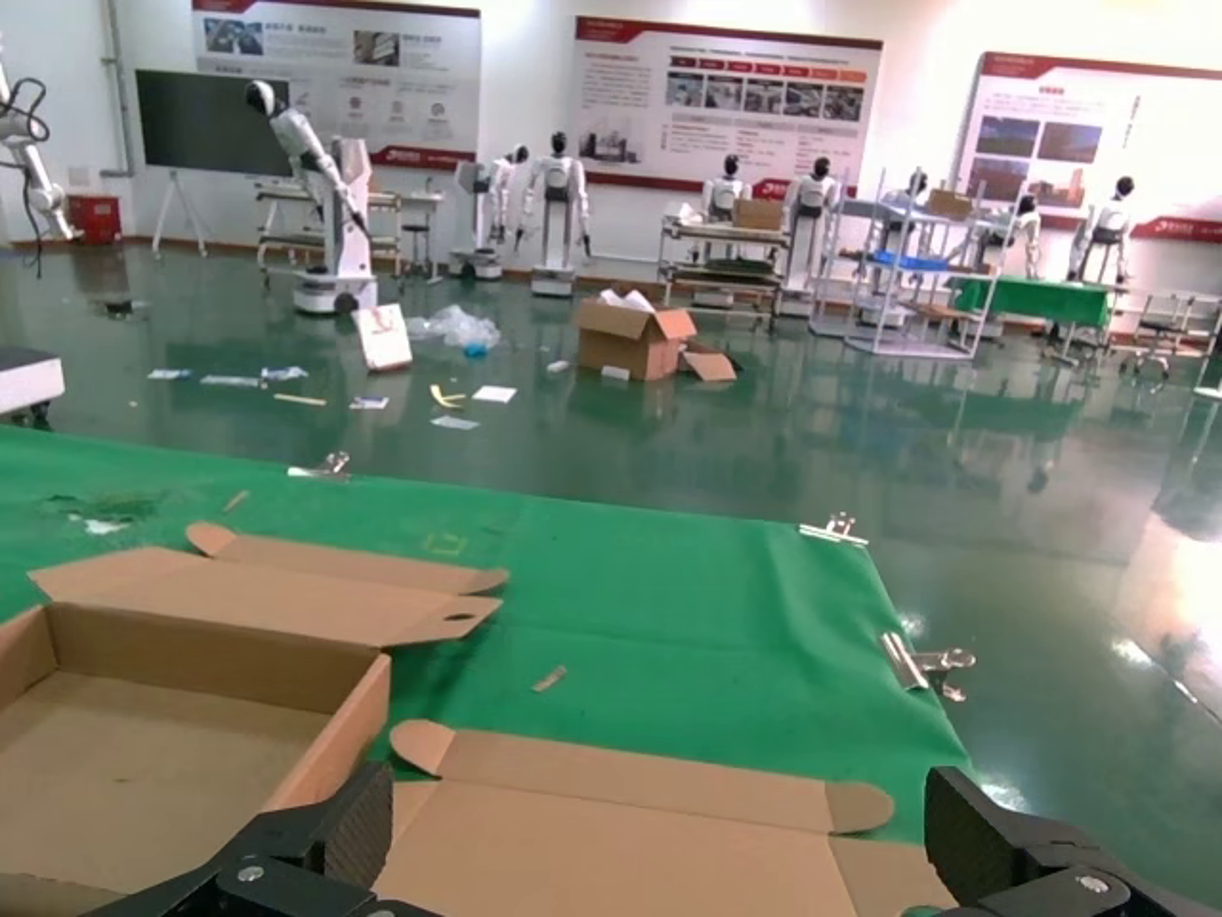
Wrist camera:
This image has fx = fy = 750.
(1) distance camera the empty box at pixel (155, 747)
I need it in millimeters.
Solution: 446 millimeters
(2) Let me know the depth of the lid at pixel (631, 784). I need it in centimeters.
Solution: 45.5 centimeters
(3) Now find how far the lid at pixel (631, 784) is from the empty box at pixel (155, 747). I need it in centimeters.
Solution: 28.8 centimeters
